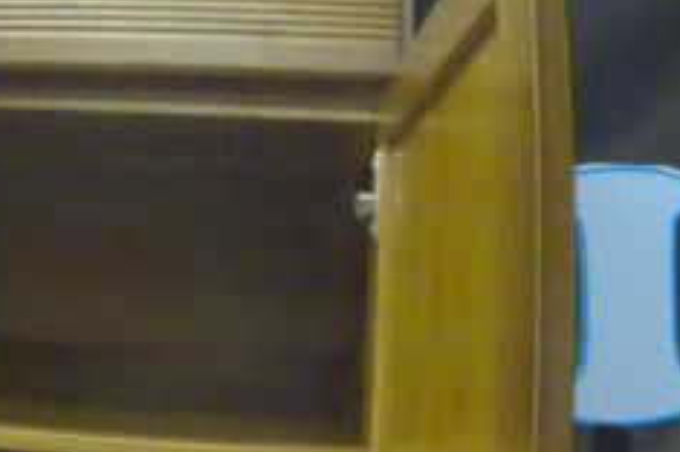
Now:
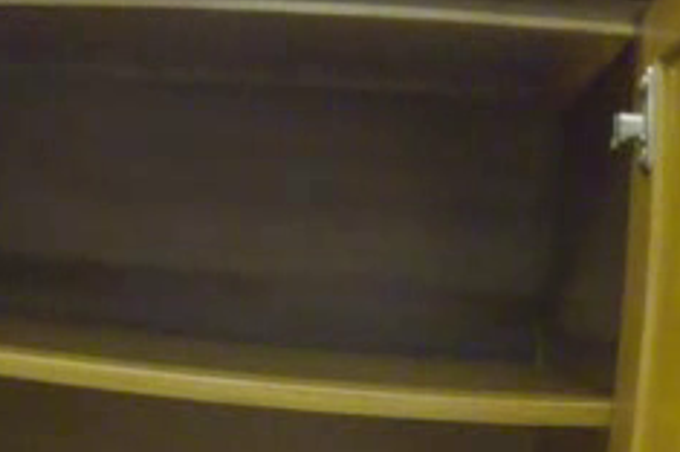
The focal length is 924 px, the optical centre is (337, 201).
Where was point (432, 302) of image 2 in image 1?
[240, 360]
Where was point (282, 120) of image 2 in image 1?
[99, 194]
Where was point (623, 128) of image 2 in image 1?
[361, 206]
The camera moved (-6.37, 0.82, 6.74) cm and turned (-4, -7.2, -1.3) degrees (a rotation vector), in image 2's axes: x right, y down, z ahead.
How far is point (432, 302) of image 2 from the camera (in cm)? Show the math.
In image 1: (240, 360)
Lens distortion: too large to triangulate
Depth ≈ 74.6 cm
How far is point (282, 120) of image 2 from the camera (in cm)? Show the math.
In image 1: (99, 194)
Lens distortion: too large to triangulate
Depth ≈ 76.3 cm
